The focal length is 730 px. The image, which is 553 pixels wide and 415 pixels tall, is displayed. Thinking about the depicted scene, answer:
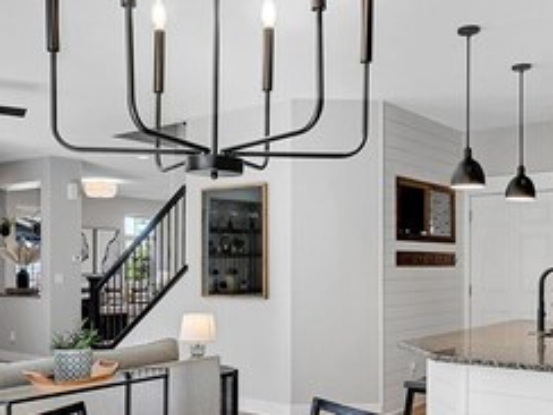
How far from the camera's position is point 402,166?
6.72m

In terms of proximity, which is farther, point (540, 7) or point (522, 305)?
point (522, 305)

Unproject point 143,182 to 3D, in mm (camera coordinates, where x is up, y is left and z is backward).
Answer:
(359, 2076, -11317)

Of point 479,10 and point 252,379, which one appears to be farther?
point 252,379

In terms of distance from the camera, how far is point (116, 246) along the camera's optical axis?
12.7 meters

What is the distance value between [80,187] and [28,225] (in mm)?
1838

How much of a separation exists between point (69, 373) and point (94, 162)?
6.97 metres

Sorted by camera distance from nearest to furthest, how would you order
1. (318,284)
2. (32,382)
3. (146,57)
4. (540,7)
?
(32,382)
(540,7)
(146,57)
(318,284)

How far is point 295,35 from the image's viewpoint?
4.65 metres

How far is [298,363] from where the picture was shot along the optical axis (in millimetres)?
6014

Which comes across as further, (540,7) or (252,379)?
(252,379)

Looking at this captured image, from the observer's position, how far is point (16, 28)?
14.5 ft

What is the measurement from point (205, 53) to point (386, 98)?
192 cm

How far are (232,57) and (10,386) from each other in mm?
2735

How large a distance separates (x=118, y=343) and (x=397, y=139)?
3337 millimetres

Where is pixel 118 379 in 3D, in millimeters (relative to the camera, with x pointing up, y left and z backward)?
(-874, 802, -3589)

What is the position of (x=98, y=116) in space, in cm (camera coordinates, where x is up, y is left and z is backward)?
(83, 169, -691)

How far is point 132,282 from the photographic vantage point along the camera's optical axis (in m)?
8.72

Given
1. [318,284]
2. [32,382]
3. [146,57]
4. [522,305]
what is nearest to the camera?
[32,382]

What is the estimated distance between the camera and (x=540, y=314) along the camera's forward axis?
4260 mm

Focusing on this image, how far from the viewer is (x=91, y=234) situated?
12433 mm

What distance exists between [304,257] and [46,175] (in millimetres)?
4318

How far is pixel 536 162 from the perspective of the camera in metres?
7.23
